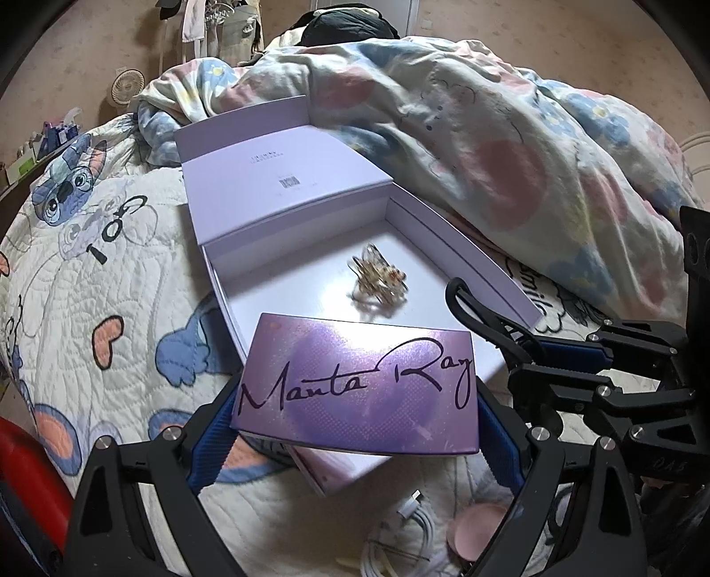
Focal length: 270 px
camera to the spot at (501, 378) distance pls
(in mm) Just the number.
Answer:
224
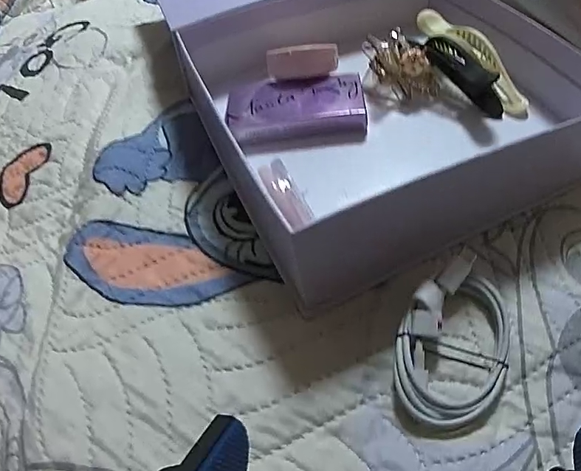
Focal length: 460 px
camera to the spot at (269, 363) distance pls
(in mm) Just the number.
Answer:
194
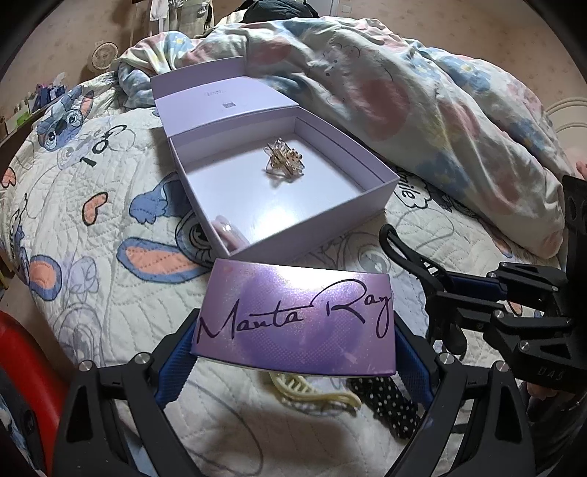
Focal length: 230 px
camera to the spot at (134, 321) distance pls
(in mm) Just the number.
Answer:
166
